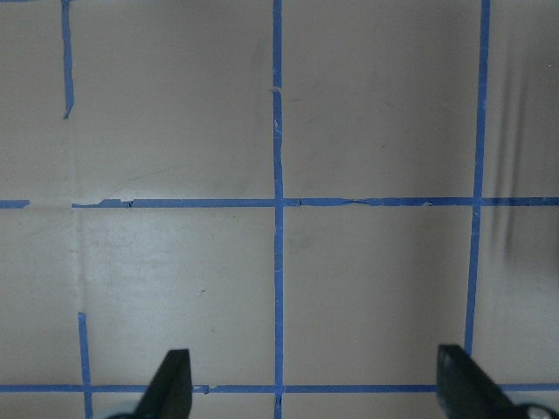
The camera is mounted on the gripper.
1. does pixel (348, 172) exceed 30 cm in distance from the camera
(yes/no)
Yes
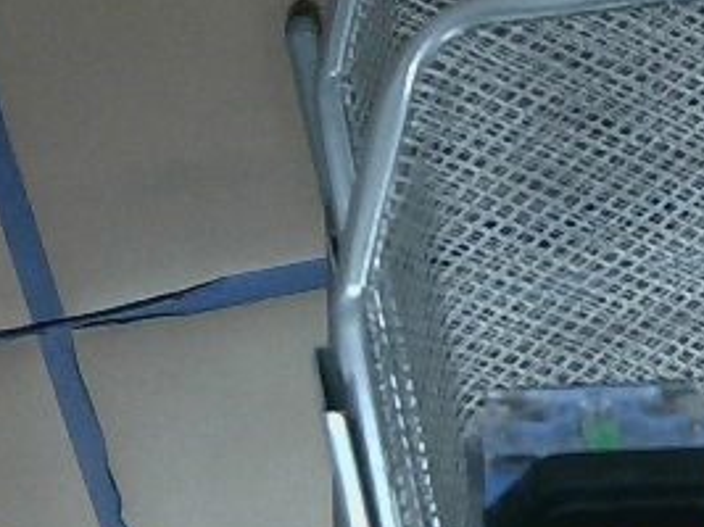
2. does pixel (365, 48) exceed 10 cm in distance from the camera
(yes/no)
Yes
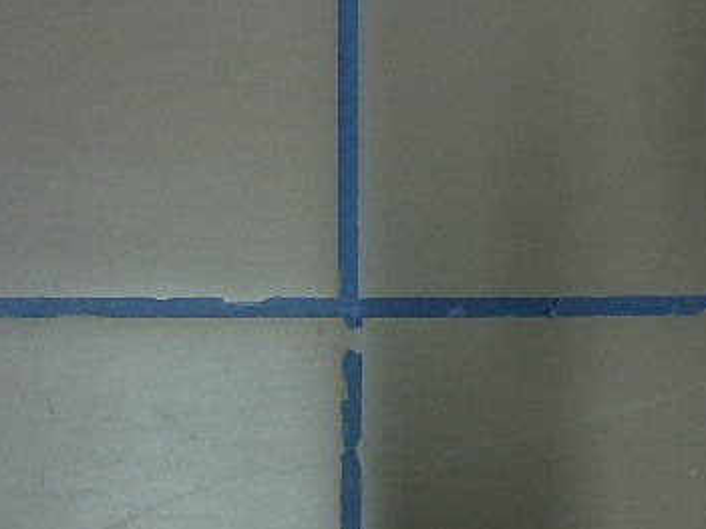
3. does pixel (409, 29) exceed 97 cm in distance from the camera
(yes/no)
No
